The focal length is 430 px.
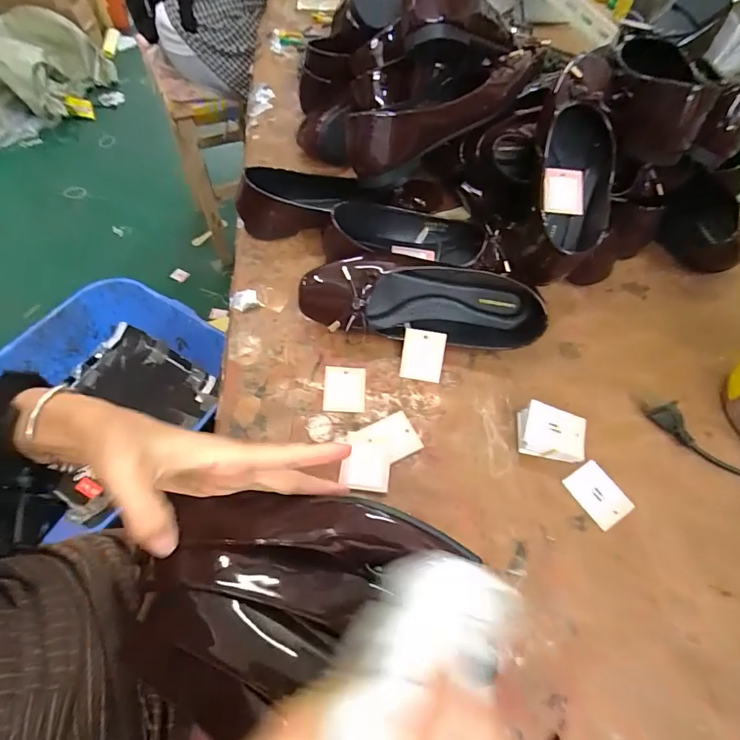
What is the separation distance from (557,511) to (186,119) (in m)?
1.16

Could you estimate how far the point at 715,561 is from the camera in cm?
36.0

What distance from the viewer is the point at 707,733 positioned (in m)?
0.30

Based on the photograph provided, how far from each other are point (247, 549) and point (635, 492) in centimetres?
33.6

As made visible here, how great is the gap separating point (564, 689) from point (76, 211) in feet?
6.28

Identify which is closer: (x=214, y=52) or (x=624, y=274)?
(x=624, y=274)

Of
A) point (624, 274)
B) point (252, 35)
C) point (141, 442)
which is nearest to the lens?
point (141, 442)

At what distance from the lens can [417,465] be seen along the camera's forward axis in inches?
15.36

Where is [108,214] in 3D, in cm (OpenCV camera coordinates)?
(-92.5, -55.0, 153.5)

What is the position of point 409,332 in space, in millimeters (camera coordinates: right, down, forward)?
(41, -38, 442)

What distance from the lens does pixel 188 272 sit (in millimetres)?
1407

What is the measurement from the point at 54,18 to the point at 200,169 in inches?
60.58

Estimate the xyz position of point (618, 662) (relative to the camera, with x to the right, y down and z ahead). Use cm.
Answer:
(18.3, 21.6, 32.0)

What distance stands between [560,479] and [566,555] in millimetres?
64

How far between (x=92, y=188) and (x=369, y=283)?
1.63 meters

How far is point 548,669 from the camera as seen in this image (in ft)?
1.03

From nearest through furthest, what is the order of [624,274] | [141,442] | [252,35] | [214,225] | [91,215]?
[141,442]
[624,274]
[252,35]
[214,225]
[91,215]

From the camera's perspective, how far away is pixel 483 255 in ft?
1.58

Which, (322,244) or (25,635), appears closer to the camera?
(25,635)

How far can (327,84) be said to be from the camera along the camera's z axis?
60.9 centimetres

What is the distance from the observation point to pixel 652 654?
324 millimetres

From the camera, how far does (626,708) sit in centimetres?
30.6

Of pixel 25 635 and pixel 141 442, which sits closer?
pixel 141 442
